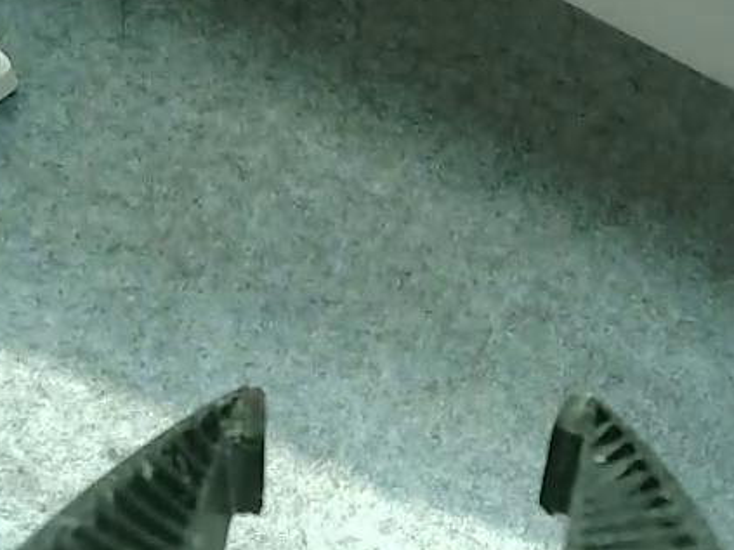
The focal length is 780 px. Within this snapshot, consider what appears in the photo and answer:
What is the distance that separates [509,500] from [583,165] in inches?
6.17

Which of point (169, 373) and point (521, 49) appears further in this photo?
point (521, 49)

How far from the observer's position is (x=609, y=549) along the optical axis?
94 millimetres

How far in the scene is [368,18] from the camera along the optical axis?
35.1cm

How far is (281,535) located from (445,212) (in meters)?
0.150

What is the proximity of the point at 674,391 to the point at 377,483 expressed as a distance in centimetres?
14.6

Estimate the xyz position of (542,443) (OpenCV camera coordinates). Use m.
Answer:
(0.073, 0.071, 0.333)

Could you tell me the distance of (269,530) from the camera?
292 mm

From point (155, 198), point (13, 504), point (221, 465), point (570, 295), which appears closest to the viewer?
point (221, 465)

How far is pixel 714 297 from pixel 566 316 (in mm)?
80

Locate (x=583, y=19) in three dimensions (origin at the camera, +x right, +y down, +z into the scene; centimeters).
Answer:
(10.6, -12.5, 38.8)

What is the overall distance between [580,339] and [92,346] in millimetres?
206

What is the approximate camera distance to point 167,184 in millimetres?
307

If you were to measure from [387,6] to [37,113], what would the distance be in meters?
0.161

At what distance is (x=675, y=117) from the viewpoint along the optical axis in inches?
15.52

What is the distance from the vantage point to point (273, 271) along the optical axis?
31.4 centimetres

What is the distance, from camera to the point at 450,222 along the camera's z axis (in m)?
0.343

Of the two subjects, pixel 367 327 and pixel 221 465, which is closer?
pixel 221 465

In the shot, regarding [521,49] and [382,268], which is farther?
[521,49]

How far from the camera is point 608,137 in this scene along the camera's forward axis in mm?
379

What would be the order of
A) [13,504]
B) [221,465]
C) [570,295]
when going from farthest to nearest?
[570,295] → [13,504] → [221,465]

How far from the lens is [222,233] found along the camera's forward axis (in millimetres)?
310

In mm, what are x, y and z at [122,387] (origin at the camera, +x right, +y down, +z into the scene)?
(-91, 42, 286)
